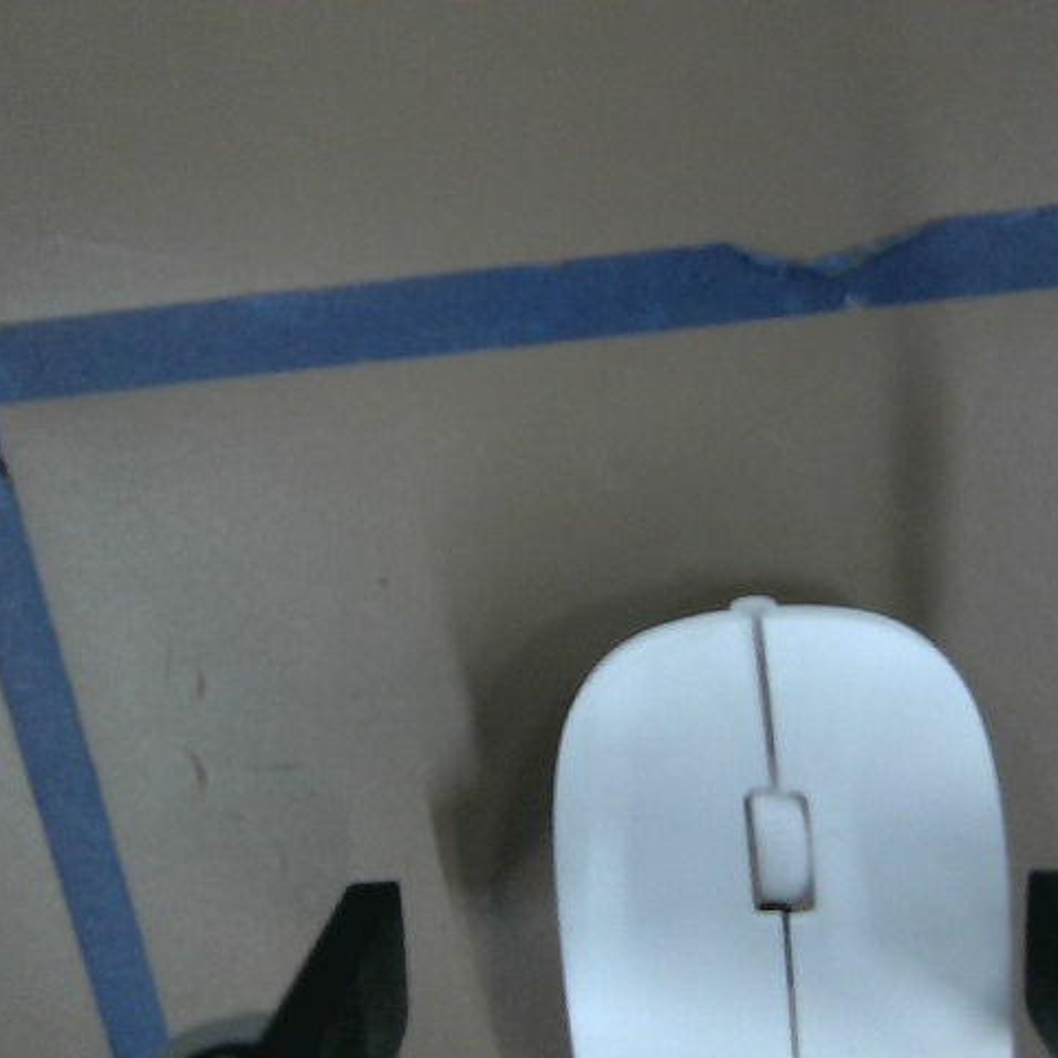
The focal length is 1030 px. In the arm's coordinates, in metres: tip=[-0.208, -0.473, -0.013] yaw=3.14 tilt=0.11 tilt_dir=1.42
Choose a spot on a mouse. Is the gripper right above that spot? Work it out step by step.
Mouse: pixel (783, 871)
Where the gripper would land: (708, 898)
Gap right in the picture: about 0.008 m
Gap up in the picture: about 0.022 m
Picture right, in the arm's axes = (cos(yaw), sin(yaw)) = (cos(3.14), sin(3.14)) = (-1.000, 0.002)
Picture up, in the arm's axes = (-sin(yaw), cos(yaw)) = (-0.002, -1.000)
Move = gap right * picture right + gap up * picture up = 0.008 * (-1.000, 0.002) + 0.022 * (-0.002, -1.000) = (-0.008, -0.022) m
Target = tip + move = (-0.208, -0.473) + (-0.008, -0.022) = (-0.216, -0.495) m
Length of the move = sqrt((-0.008)^2 + (-0.022)^2) = 0.023 m
Lined up (within 0.02 m)? 0.023 >= 0.02, so no
